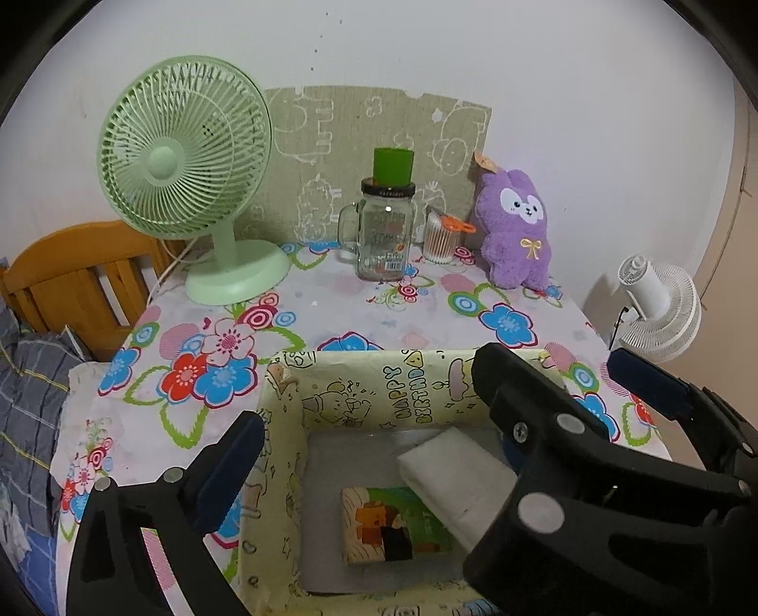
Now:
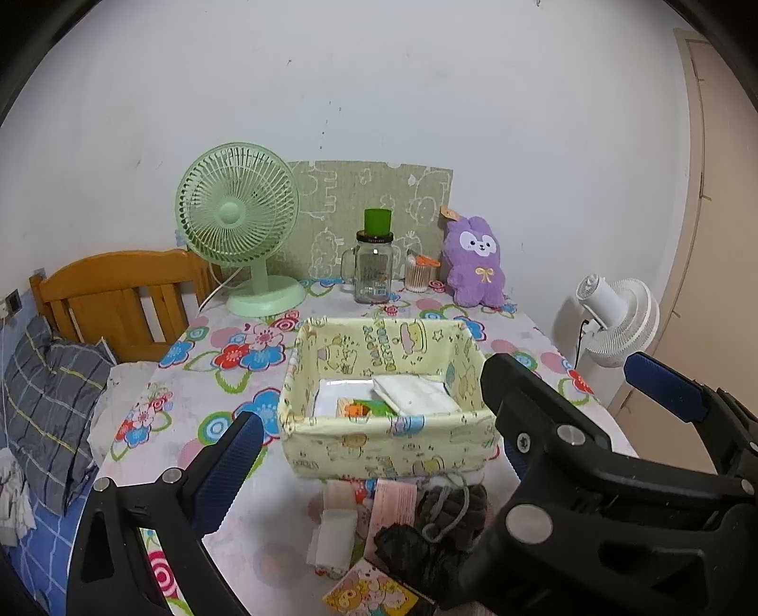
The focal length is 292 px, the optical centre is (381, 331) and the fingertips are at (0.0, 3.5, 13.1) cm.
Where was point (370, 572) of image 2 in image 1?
out of view
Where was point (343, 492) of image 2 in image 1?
out of view
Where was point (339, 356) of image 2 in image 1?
[340, 407]
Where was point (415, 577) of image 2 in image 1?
out of view
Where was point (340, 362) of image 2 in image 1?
[342, 415]
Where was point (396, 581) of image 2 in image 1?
out of view
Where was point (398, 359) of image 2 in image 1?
[438, 408]
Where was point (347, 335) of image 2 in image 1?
[355, 380]
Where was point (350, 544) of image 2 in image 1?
out of view
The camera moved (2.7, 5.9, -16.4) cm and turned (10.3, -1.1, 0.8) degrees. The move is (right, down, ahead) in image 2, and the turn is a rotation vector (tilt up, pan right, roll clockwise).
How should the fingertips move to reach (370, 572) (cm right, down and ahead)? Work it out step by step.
In image 1: out of view, so can't triangulate
Depth by eye ≈ 16.0 cm
Right of the camera ≈ -0.8 cm
Down from the camera ≈ 17.8 cm
From the fingertips = (right, down, depth) - fingertips = (-0.8, 17.8, 16.0) - (0.0, 3.5, 13.1) = (-0.8, 14.3, 2.9) cm
Between the fingers? no
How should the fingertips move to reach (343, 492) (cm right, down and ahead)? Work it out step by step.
In image 1: out of view, so can't triangulate
Depth by eye ≈ 23.5 cm
Right of the camera ≈ -3.5 cm
Down from the camera ≈ 14.7 cm
From the fingertips = (right, down, depth) - fingertips = (-3.5, 14.7, 23.5) - (0.0, 3.5, 13.1) = (-3.5, 11.2, 10.4) cm
Between the fingers? no
